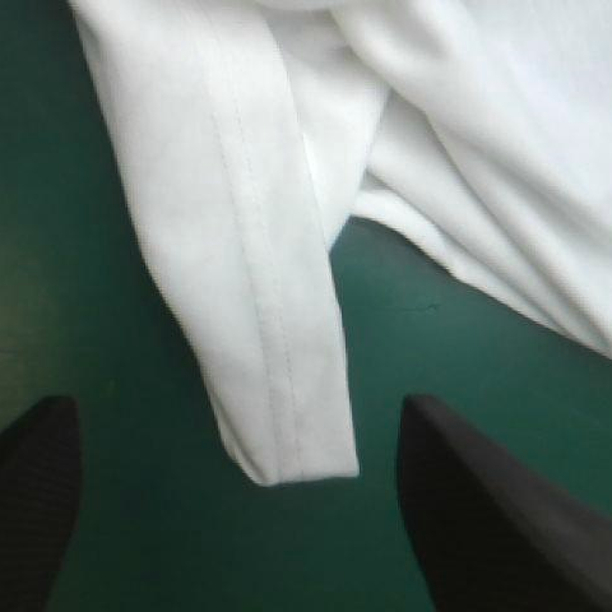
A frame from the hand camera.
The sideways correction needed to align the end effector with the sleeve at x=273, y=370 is 0.009 m right.
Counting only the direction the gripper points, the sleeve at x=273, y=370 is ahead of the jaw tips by 0.047 m.
